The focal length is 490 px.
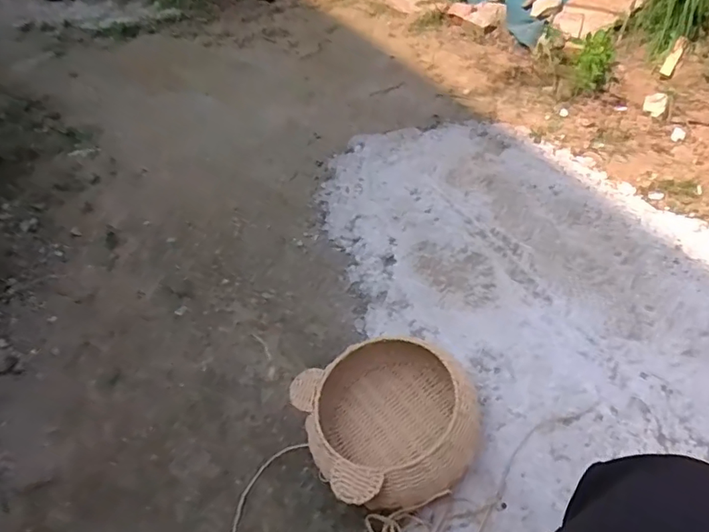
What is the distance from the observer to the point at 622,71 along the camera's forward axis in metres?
2.010

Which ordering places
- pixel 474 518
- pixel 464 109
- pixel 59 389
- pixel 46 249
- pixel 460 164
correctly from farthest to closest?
pixel 464 109, pixel 460 164, pixel 46 249, pixel 59 389, pixel 474 518

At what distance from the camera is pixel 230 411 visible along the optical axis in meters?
1.036

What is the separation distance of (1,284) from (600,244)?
1541mm

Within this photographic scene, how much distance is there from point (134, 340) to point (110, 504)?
435mm

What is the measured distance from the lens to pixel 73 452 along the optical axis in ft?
3.144

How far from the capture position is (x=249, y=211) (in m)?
1.508

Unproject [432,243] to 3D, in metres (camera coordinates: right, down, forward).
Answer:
(0.210, -0.061, 1.313)

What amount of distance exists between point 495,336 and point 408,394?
0.247m

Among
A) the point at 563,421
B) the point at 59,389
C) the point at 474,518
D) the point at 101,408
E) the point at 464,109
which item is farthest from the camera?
the point at 464,109

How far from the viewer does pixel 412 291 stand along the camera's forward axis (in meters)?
1.204

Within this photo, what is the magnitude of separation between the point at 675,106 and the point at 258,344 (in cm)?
160.9

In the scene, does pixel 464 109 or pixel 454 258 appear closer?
pixel 454 258

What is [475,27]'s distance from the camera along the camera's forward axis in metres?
2.370

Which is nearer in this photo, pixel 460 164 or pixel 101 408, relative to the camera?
pixel 101 408

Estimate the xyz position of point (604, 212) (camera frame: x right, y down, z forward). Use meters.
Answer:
(0.690, -0.148, 1.333)

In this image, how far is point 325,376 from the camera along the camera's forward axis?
912 mm

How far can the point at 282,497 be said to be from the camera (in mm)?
888

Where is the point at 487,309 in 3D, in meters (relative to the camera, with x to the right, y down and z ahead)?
(0.309, 0.100, 1.128)

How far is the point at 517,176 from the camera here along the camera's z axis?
4.920ft

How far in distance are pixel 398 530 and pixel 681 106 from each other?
1.687 metres

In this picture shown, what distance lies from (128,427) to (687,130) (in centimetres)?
186.0

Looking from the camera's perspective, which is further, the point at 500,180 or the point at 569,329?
the point at 500,180
